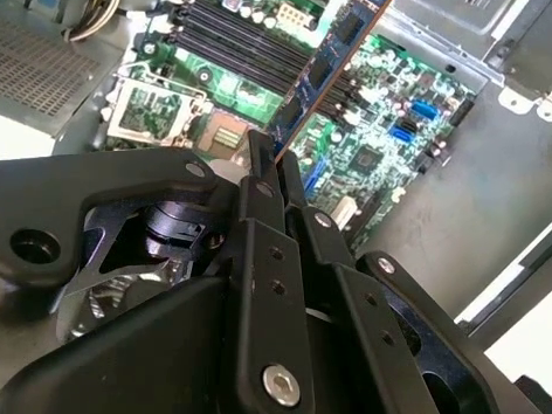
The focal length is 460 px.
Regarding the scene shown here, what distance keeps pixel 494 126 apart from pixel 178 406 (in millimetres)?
333

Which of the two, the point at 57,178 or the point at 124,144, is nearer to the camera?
the point at 57,178

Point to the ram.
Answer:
(335,49)

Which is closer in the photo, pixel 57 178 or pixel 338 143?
pixel 57 178

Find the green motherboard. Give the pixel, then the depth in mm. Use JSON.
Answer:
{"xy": [390, 121], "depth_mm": 363}

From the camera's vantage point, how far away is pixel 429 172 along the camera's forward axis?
15.14 inches

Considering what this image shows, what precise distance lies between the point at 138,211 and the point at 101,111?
0.777 ft

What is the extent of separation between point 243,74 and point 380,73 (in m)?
0.101

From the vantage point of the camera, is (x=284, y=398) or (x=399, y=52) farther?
(x=399, y=52)

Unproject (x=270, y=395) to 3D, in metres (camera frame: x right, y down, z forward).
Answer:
(-0.001, 0.025, 0.063)

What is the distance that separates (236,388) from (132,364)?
0.047 ft

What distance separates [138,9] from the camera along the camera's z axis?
309 mm

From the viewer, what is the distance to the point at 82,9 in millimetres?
308

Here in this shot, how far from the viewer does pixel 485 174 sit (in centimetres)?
32.8

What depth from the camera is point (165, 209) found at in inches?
4.24

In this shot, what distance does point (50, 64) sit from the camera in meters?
0.256

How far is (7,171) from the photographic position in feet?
0.254

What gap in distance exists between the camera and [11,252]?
64 millimetres

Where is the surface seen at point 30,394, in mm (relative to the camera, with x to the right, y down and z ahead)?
(-28, 21, 52)
